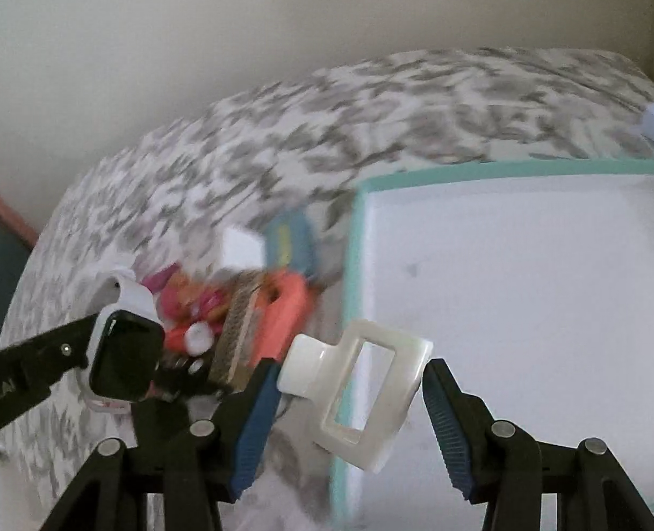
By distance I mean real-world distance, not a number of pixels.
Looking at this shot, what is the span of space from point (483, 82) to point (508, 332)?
0.950ft

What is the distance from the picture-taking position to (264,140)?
37.2 cm

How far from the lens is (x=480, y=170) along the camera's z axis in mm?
209

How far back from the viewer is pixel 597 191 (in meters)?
0.189

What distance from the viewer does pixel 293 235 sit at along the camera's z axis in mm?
252

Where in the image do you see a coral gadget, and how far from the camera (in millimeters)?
(289,308), 215 millimeters

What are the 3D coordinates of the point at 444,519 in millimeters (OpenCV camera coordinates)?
(61, 136, 130)

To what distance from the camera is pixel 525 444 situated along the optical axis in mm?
62

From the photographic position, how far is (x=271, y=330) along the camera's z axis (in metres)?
0.209

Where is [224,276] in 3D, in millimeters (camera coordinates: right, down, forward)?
(-74, 7, 232)

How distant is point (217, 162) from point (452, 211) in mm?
294

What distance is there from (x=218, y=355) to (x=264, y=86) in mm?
442

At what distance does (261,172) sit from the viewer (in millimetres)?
339

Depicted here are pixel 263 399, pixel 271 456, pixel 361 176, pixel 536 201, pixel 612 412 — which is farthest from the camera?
pixel 361 176

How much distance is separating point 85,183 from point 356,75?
26.44 inches

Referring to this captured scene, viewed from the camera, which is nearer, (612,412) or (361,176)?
(612,412)

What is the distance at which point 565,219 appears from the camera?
190mm

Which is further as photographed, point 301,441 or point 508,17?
point 508,17
